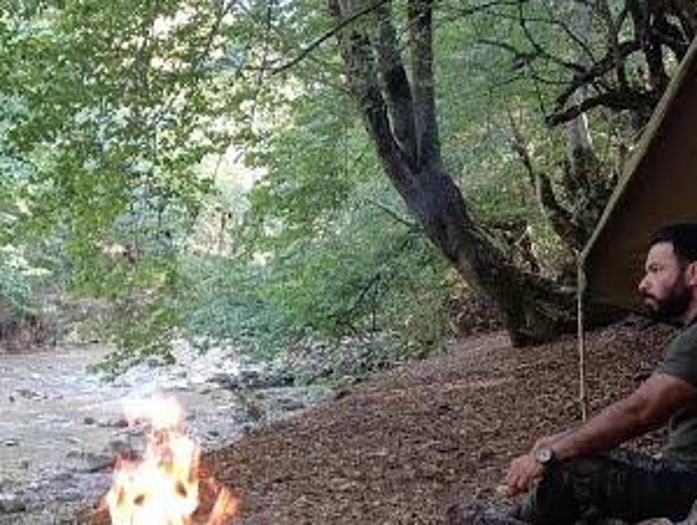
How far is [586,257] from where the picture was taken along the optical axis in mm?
6091

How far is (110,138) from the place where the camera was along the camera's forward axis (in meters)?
6.71

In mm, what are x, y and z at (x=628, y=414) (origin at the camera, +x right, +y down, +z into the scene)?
(1043, 576, 4168)

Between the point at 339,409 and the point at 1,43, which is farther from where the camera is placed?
the point at 339,409

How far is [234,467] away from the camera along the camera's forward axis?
7.42m

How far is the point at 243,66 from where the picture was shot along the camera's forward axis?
7461 millimetres

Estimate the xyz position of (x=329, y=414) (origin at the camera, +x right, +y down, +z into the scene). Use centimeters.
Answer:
(-16, 132, 932)

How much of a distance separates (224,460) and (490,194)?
596 centimetres

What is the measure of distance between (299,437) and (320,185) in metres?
2.87

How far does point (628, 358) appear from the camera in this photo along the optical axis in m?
8.61

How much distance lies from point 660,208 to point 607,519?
1.93 metres

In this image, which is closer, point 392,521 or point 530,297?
point 392,521

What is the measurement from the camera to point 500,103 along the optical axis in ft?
37.8

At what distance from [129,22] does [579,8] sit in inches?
262

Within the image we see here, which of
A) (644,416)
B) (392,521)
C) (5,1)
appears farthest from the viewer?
(5,1)

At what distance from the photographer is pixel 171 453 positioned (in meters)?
4.35

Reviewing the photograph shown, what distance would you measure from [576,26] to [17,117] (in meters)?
7.67

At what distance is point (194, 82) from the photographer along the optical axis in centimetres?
700

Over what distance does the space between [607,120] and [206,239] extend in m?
5.49

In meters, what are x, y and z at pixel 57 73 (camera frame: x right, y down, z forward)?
(-1.74, -1.13, 6.38)

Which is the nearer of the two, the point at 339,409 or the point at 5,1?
the point at 5,1

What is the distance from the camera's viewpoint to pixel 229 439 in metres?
10.8

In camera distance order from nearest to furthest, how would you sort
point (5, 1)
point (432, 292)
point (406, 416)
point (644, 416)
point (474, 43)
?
1. point (644, 416)
2. point (5, 1)
3. point (406, 416)
4. point (474, 43)
5. point (432, 292)
